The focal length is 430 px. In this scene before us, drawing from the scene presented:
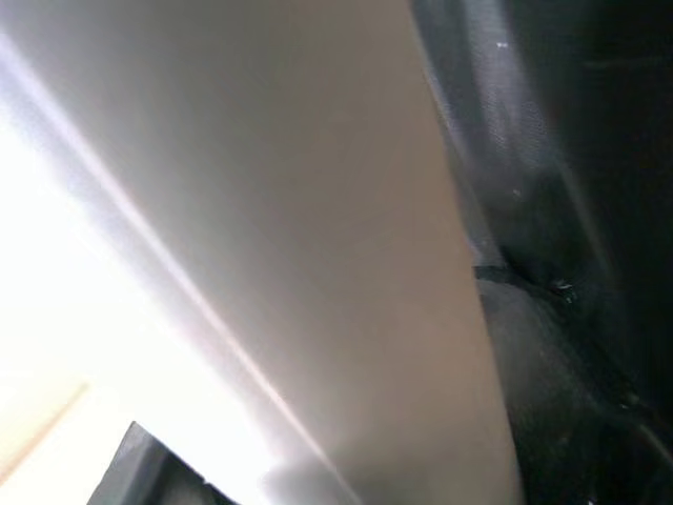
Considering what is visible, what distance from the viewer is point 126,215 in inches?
2.47

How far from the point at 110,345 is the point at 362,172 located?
4.9cm

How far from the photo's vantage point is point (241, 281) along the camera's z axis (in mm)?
65

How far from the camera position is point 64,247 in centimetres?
6.6

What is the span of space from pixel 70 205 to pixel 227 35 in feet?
0.11

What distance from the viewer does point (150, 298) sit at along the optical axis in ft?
0.22

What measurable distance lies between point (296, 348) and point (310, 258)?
0.051 ft

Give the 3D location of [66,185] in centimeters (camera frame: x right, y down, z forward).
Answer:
(-4.0, -0.9, 6.2)

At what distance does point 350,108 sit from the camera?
64 mm

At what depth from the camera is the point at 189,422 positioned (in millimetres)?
70

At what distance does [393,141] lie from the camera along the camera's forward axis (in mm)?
69

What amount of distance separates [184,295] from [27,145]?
3.0cm

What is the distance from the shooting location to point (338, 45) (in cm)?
6.2

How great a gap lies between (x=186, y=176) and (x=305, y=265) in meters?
0.02

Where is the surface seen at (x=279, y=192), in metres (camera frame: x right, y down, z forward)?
(-0.008, -0.008, 0.063)

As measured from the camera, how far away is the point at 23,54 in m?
0.05

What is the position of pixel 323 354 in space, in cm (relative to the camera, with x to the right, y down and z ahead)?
(-0.2, 1.8, 7.1)

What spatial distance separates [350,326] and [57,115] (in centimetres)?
5.3
